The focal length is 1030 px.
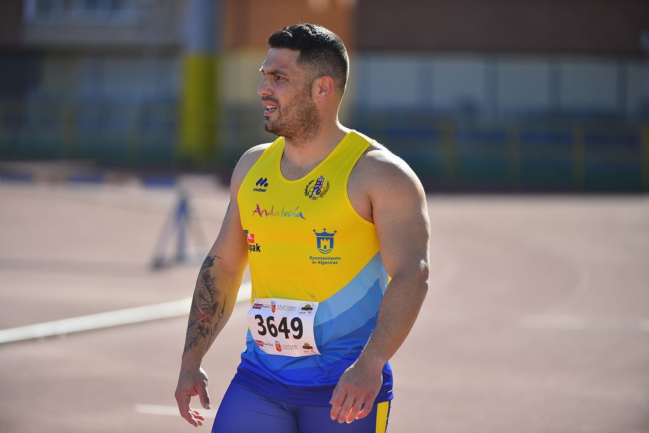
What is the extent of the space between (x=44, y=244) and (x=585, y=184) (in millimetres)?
19496

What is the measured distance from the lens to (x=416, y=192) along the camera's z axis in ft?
12.1

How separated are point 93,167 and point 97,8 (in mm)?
11574

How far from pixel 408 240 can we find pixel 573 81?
35.7 m

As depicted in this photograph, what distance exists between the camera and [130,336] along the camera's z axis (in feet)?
31.5

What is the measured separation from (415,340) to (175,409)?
331 centimetres

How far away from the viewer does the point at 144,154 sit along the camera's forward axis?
37.1 metres

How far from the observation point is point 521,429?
675cm

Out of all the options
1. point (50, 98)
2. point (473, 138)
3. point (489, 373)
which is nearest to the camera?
point (489, 373)

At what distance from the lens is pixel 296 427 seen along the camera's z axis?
3.73 m

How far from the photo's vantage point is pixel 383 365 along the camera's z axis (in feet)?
11.2

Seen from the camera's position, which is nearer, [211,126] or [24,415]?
[24,415]

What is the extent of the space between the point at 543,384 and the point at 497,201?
17.3m

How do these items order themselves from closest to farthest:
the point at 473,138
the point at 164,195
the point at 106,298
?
the point at 106,298, the point at 164,195, the point at 473,138

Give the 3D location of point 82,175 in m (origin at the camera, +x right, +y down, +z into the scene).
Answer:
(-6.93, -1.17, 29.45)

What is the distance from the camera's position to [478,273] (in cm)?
1448

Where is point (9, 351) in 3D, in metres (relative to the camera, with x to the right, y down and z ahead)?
(-2.67, 1.14, 8.74)

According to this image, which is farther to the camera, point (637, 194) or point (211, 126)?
point (211, 126)

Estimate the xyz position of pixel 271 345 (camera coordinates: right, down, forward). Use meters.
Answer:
(-0.20, 0.48, 3.86)

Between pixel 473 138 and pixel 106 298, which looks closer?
pixel 106 298

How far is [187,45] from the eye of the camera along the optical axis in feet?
122

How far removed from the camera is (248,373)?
3.87 meters

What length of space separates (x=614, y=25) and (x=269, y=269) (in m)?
34.8
